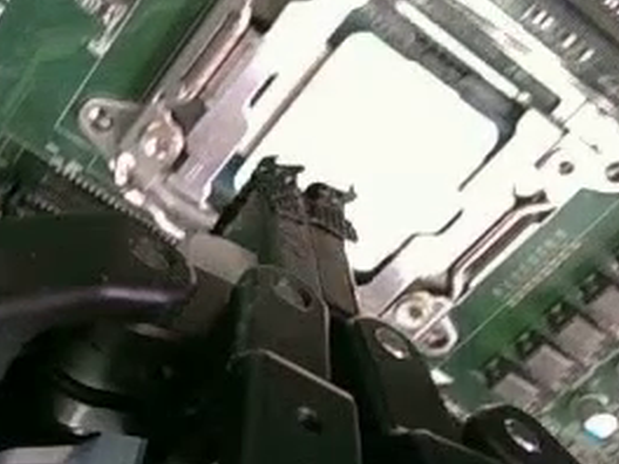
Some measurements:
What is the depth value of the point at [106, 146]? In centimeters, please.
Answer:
19.6 centimeters
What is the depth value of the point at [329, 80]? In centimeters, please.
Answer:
18.4 centimeters
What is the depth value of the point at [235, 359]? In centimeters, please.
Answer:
10.0 centimeters
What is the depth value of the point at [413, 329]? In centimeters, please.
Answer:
21.7 centimeters
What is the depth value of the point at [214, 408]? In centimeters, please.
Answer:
9.7 centimeters
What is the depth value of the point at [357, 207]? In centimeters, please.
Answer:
19.8 centimeters
